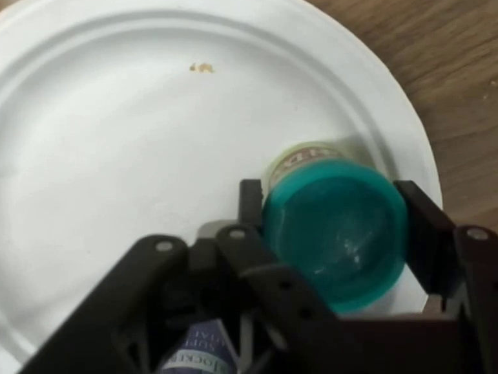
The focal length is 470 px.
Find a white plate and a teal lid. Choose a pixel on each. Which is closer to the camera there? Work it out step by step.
White plate: at (86, 146), depth ~ 20.2 cm
Teal lid: at (333, 208), depth ~ 14.8 cm
Compare the depths: 14.8 < 20.2
Answer: teal lid
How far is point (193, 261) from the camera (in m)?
0.120
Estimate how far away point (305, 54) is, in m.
0.173
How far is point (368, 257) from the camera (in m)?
0.152
